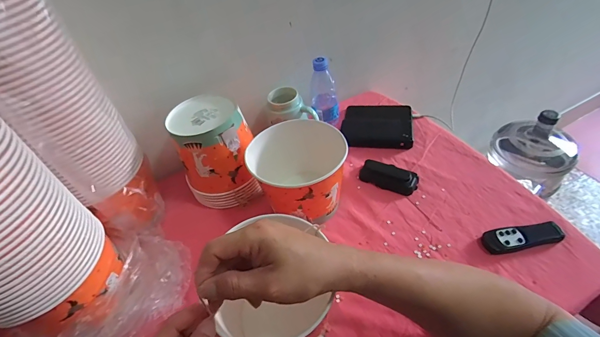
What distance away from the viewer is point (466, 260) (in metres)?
0.484

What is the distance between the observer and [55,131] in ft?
1.258

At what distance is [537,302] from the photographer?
34.1 cm

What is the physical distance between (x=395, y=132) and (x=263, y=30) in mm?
357

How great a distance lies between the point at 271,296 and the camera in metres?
0.273

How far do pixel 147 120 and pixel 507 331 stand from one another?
2.030ft

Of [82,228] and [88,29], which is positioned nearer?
[82,228]

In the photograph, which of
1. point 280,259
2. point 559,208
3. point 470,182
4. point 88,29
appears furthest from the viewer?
point 559,208

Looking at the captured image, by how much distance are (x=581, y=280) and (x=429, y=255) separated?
210 millimetres

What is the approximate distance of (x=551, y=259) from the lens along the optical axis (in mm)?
470

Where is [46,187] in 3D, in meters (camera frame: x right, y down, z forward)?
(-0.335, 0.026, 0.408)

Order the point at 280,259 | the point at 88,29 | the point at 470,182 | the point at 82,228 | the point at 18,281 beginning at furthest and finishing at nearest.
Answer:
the point at 470,182, the point at 88,29, the point at 82,228, the point at 18,281, the point at 280,259

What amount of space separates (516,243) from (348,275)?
34.5 cm

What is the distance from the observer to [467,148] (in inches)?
24.98

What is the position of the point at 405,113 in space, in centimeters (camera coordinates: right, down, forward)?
(25.0, -13.1, 73.3)

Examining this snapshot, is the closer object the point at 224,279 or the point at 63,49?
the point at 224,279

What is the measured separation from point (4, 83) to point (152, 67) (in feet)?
0.809

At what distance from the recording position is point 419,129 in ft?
2.291

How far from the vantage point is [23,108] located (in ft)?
1.132

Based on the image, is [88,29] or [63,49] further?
[88,29]

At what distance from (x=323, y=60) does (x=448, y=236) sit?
0.418 m

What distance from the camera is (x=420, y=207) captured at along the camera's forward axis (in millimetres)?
563

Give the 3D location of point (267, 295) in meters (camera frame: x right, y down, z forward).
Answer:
(-0.029, 0.113, 0.273)
